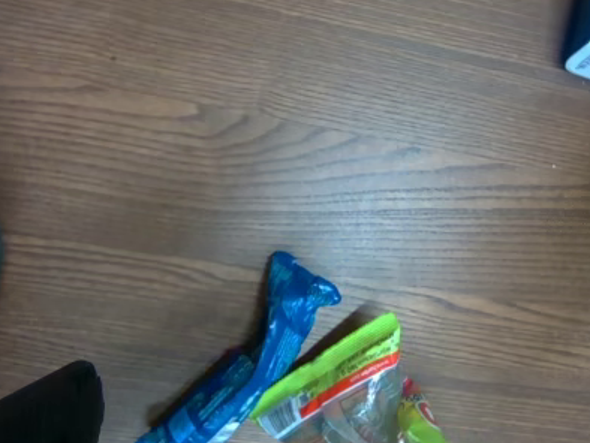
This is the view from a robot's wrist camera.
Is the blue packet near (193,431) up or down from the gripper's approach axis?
Move down.
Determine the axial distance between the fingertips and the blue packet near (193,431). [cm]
I'd say 17 cm.
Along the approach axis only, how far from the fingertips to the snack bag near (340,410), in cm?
18 cm in the pointing direction.
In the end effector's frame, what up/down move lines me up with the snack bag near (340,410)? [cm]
Move the gripper 20 cm down.
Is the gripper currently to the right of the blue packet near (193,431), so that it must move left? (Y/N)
Y
